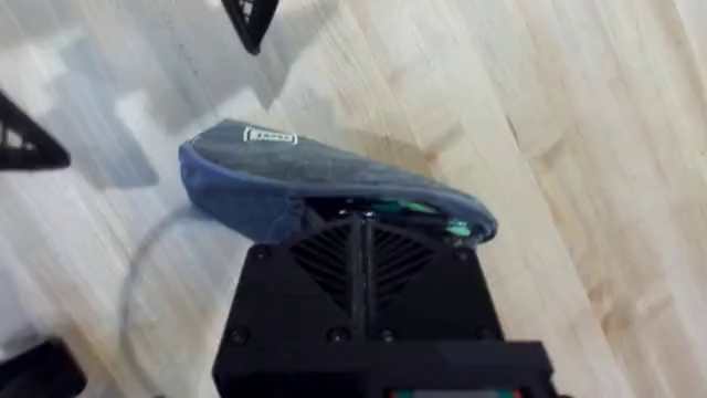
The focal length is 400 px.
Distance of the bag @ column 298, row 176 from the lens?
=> 248 millimeters.
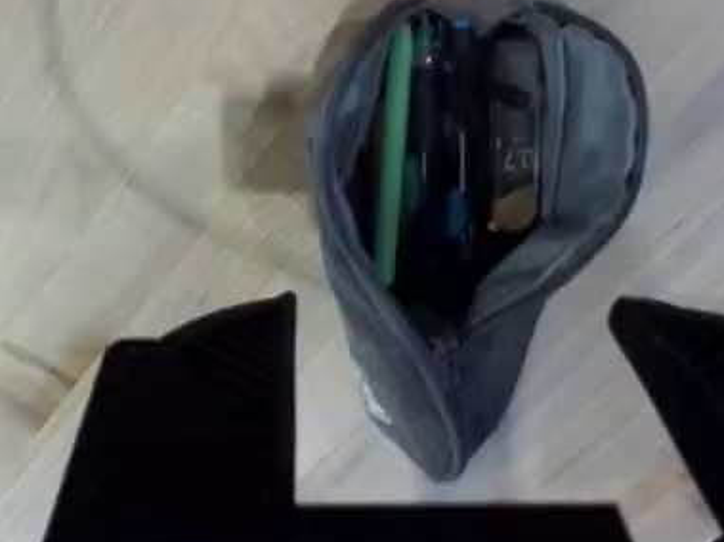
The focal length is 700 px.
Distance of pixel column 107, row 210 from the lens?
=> 340 millimeters.
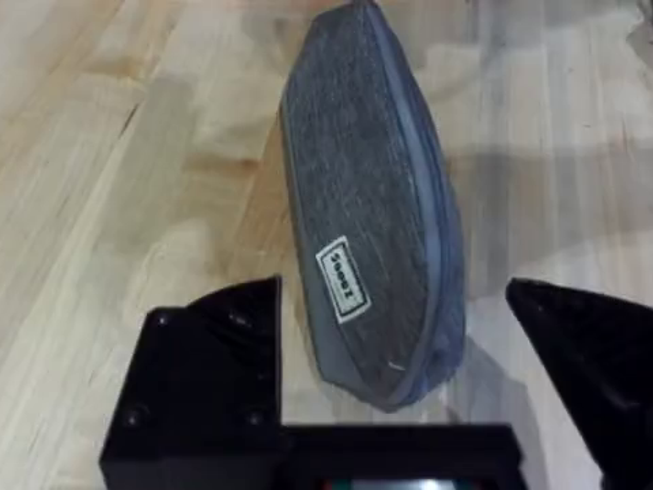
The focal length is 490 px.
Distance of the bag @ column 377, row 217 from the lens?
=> 221 millimeters.
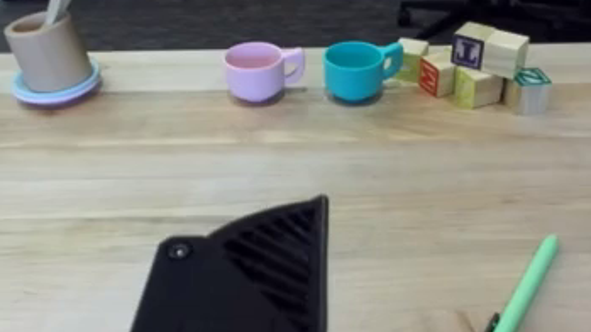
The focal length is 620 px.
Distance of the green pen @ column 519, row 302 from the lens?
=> 359 millimeters.
